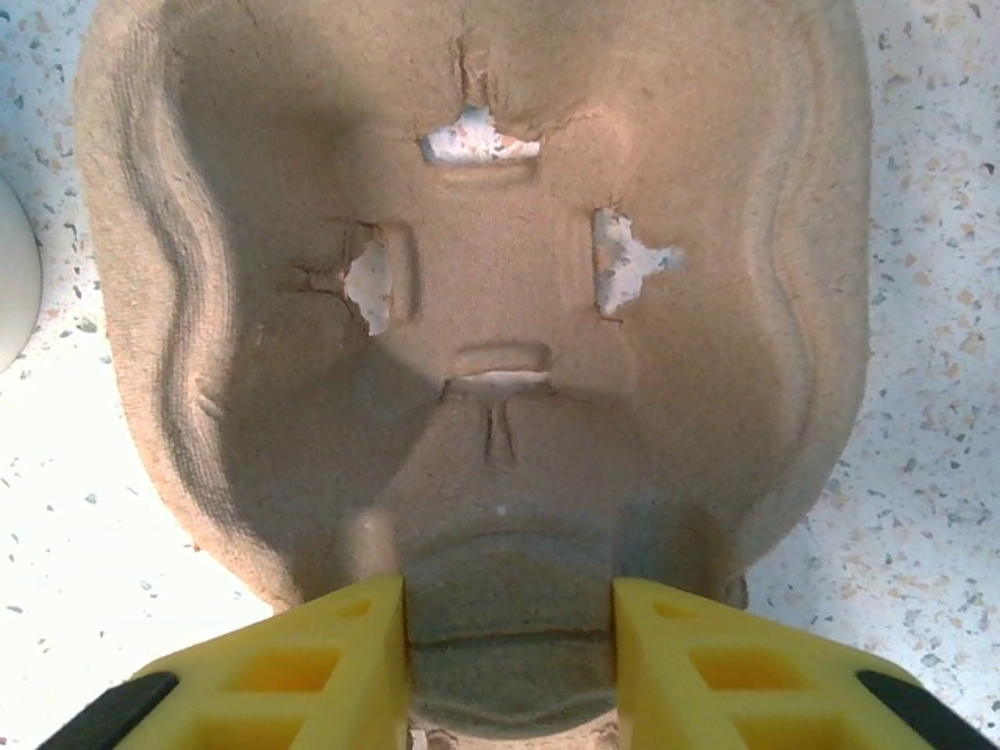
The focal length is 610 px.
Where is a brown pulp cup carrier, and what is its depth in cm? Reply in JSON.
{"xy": [324, 453], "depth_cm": 10.1}
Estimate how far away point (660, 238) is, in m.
0.106
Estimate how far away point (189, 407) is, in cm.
8.5
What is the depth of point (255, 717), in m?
0.058
